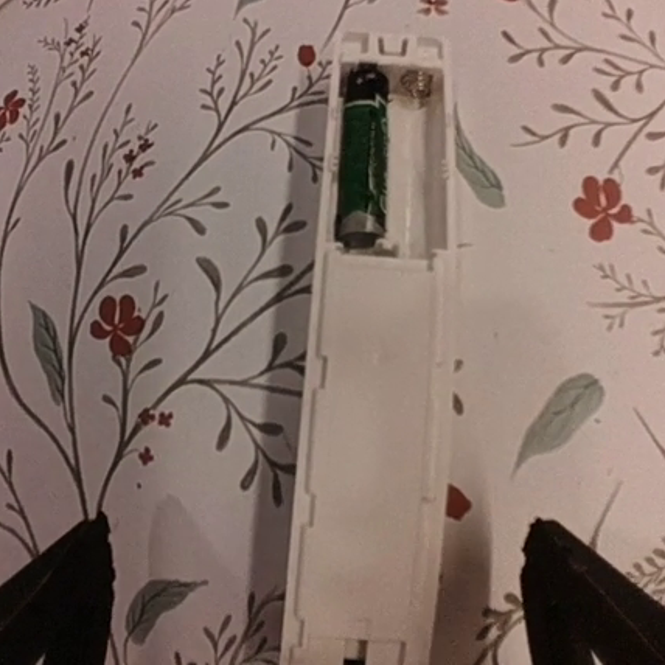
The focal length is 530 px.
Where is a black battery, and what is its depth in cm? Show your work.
Location: (364, 156)
Edge pixels: (340, 156), (388, 158)
Span in pixels = sqrt((388 - 340)^2 + (158 - 156)^2) = 48 px
Actual span ≈ 1.0 cm
Distance = focal length * actual span / span in pixels = 530 * 1.0 / 48 = 11.0 cm
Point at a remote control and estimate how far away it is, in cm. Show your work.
Location: (376, 386)
Edge pixels: (308, 347), (450, 358)
Span in pixels = sqrt((450 - 308)^2 + (358 - 347)^2) = 142 px
Actual span ≈ 2.8 cm
Distance = focal length * actual span / span in pixels = 530 * 2.8 / 142 = 10.5 cm
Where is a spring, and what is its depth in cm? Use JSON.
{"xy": [415, 78], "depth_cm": 11.8}
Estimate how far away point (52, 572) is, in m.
0.071
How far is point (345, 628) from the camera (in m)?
0.085
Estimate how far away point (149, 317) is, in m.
0.128
